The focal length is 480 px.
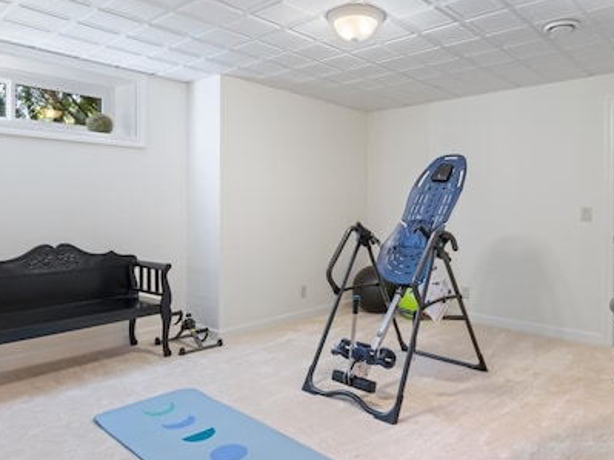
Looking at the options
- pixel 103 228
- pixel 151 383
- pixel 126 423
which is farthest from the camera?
pixel 103 228

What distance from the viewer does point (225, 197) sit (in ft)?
14.3

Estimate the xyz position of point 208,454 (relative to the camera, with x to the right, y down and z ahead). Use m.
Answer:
(-0.46, 1.07, 2.35)

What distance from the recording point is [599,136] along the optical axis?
3.94 m

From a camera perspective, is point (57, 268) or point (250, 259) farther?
point (250, 259)

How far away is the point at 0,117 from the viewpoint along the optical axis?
3.69m

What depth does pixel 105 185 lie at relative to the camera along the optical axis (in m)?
4.11

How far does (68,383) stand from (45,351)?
25.1 inches

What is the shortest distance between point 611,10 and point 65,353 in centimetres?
447

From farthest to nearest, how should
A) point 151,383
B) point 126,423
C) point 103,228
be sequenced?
point 103,228, point 151,383, point 126,423

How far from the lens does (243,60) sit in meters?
3.81

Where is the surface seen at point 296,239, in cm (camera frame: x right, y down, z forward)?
(-10, 9, 499)

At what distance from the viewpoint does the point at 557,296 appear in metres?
4.25

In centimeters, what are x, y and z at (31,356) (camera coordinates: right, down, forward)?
(-204, 94, 374)

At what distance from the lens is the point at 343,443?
243 centimetres

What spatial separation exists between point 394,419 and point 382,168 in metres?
3.54

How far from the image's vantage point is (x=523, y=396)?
2.94 metres

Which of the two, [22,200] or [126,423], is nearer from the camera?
[126,423]

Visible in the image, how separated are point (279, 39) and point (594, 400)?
3098mm

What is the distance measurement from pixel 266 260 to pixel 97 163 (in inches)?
68.0

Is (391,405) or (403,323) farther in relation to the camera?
(403,323)

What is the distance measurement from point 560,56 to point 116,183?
3741 millimetres

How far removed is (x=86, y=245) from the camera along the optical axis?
4.02 m
